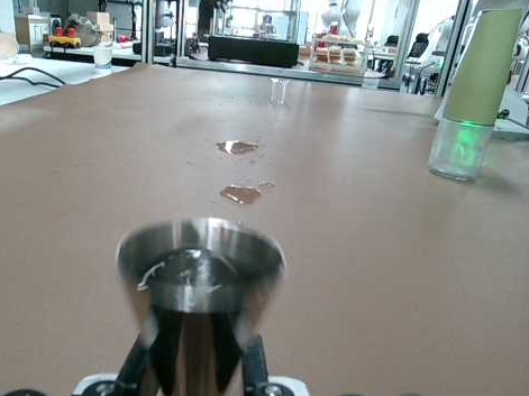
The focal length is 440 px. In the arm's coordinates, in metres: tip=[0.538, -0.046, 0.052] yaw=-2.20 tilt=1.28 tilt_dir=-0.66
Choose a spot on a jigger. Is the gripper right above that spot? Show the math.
Jigger: pixel (201, 276)
Where the gripper would land: (198, 372)
Offset right in the picture ≈ -0.001 m
Offset up in the picture ≈ -0.028 m (as if seen from straight overhead; perspective puts the point's pixel above the landing spot)
Picture right, in the arm's axes = (cos(yaw), sin(yaw)) = (cos(-2.20), sin(-2.20)) = (-0.589, -0.808)
Picture up, in the arm's axes = (-sin(yaw), cos(yaw)) = (0.808, -0.589)
Move = offset right · picture right + offset up · picture up = -0.001 · (-0.589, -0.808) + (-0.028) · (0.808, -0.589) = (-0.022, 0.017) m
Goal = tip + move = (0.538, -0.046) + (-0.022, 0.017) = (0.516, -0.029) m
Distance to move = √((-0.022)² + 0.017²) = 0.028 m
Lined up (within 0.02 m)? 0.028 ≥ 0.02, so no
